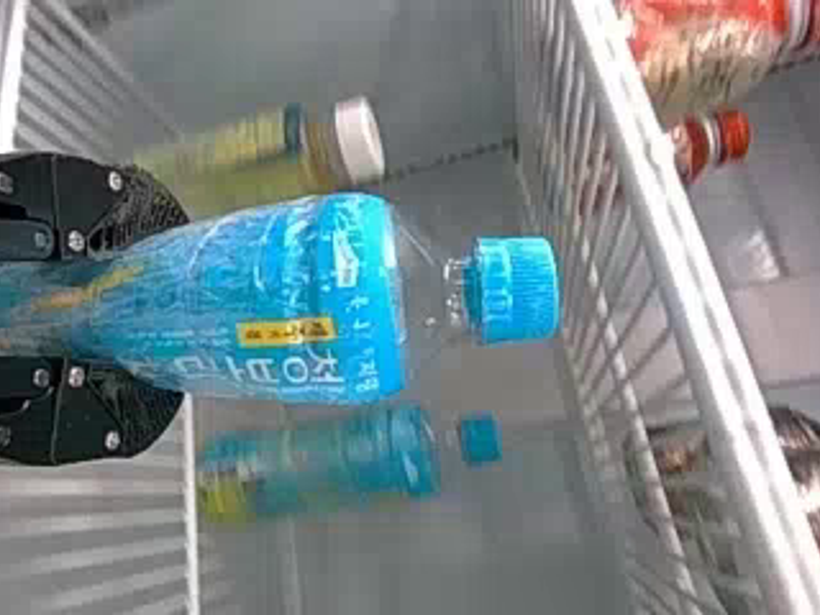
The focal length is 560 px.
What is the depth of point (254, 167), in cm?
29.5
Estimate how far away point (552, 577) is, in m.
0.467
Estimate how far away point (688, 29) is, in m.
0.260
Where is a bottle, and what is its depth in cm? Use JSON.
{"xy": [319, 467], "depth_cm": 35.4}
